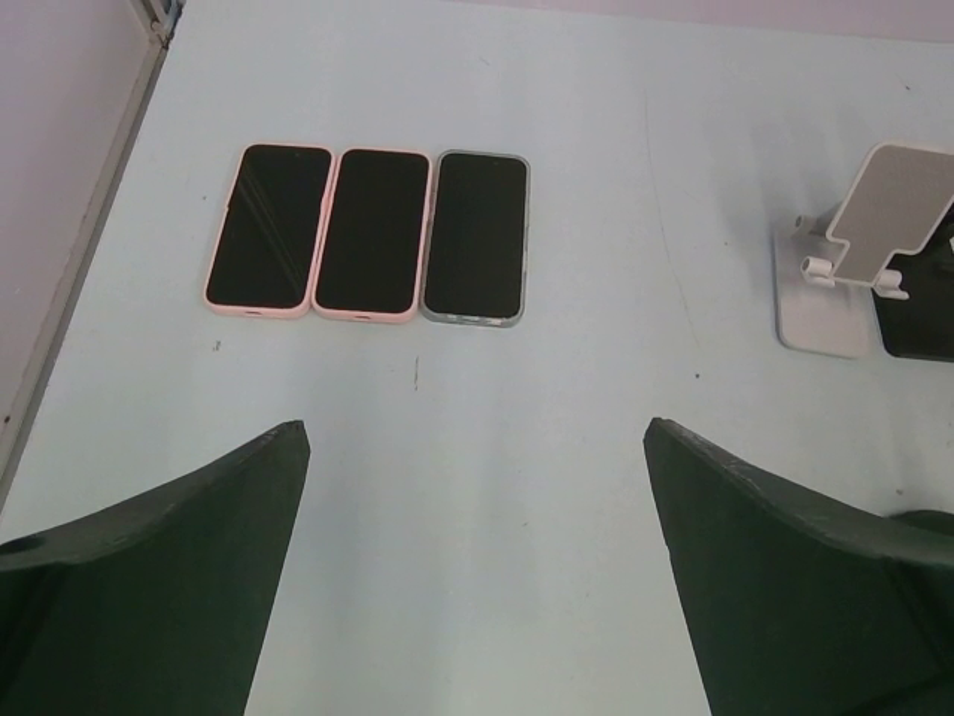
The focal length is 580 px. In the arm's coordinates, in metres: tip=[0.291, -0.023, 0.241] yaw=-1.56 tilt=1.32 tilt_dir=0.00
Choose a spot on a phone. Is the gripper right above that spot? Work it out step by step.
Phone: at (266, 246)
Where the gripper would land: (460, 550)
Offset right in the image: about -0.145 m
Offset up in the image: about 0.208 m
Image right, in the arm's axes = (cos(yaw), sin(yaw)) = (cos(-1.56), sin(-1.56)) = (0.011, -1.000)
Image up, in the arm's axes = (-sin(yaw), cos(yaw)) = (1.000, 0.011)
Move = offset right * image right + offset up * image up = -0.145 * (0.011, -1.000) + 0.208 * (1.000, 0.011) = (0.206, 0.147) m
Goal = tip + move = (0.291, -0.023) + (0.206, 0.147) = (0.497, 0.124) m
Distance to move = sqrt(0.206^2 + 0.147^2) = 0.253 m
Lined up (within 0.02 m)? 0.253 >= 0.02, so no
